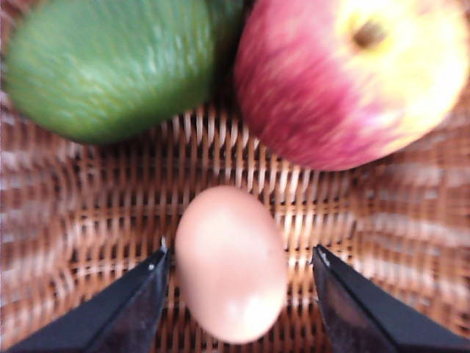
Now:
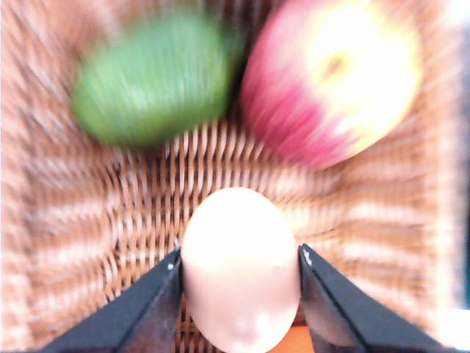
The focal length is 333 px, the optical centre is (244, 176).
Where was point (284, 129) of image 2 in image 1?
[292, 119]
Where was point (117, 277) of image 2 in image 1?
[73, 293]
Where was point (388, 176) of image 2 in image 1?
[418, 184]
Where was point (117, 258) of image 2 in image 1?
[73, 270]
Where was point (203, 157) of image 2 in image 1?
[185, 152]
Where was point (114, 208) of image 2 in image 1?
[69, 208]
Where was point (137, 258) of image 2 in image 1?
[100, 270]
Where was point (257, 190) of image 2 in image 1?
[251, 192]
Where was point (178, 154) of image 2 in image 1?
[153, 143]
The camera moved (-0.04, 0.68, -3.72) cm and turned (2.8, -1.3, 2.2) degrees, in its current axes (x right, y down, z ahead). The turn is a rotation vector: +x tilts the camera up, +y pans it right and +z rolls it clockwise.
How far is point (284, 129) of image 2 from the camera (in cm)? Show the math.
In image 1: (292, 119)
Lens distortion: small
Without the rotation = (292, 119) rotated by (-2.8, 1.3, -2.2) degrees = (297, 134)
Shift in x = 297 − 284 = 13 px
Pixels from centre = 297 − 244 = 53 px
Depth = (focal length × move right − pixels from centre × move ahead) ÷ shift = (333 × (-0.04) − 53 × (-3.72)) ÷ 13 = (-13.32 − (-197.16)) ÷ 13 = 183.84 ÷ 13 = 14.1 cm
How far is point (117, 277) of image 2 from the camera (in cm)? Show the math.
In image 1: (73, 293)
Lens distortion: small
Without the rotation = (73, 293) rotated by (-2.8, 1.3, -2.2) degrees = (84, 317)
Shift in y = 317 − 277 = 40 px
Pixels from centre = 317 − 176 = 141 px
Depth = (focal length × move down − pixels from centre × move ahead) ÷ shift = (333 × 0.68 − 141 × (-3.72)) ÷ 40 = (226.44 − (-524.52)) ÷ 40 = 750.96 ÷ 40 = 18.8 cm
